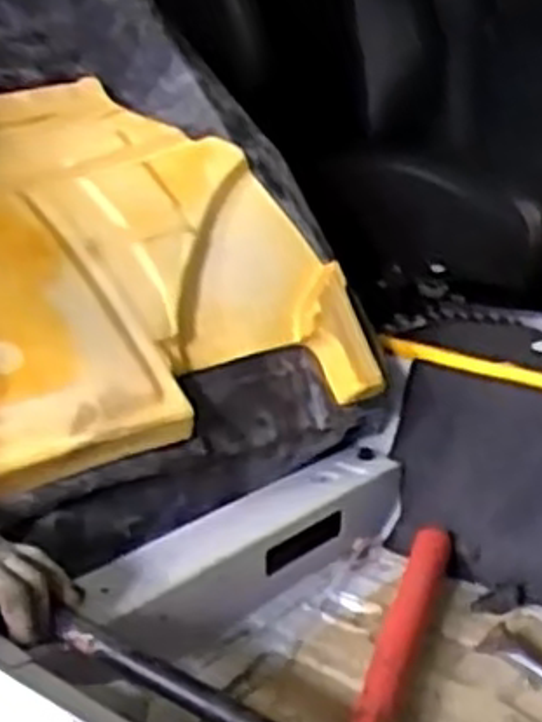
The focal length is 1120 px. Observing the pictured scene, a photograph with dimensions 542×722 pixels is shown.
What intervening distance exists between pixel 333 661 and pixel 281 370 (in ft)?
1.053

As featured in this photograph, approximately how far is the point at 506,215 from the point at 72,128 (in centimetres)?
54.3

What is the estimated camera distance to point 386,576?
123.4 centimetres

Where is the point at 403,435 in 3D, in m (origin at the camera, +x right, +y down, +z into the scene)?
(0.156, 0.087, 1.319)

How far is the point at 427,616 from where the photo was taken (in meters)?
1.101

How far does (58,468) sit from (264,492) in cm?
26.5

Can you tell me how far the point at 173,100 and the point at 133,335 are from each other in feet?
1.248

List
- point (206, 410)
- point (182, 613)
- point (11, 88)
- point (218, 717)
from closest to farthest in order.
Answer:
1. point (218, 717)
2. point (182, 613)
3. point (206, 410)
4. point (11, 88)

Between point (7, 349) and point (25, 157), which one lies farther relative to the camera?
point (25, 157)

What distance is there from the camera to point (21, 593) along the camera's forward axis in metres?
0.883

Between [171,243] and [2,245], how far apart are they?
0.177 metres

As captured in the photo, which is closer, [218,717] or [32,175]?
[218,717]

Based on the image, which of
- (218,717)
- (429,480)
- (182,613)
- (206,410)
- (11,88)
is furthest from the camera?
(11,88)

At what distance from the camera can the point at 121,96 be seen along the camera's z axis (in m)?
1.416

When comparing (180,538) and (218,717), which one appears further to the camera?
(180,538)

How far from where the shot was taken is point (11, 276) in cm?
116.0

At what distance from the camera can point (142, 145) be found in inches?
53.16

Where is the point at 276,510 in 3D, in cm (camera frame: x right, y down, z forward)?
(0.5, 15.7, 117.5)

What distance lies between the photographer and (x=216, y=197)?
1.290 m

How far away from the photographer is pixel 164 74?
56.26 inches

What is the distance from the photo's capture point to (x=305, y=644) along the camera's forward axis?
3.561ft

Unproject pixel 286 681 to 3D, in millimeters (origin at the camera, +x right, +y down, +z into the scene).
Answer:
(14, 301, 1029)

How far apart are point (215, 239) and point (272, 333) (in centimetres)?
12.6
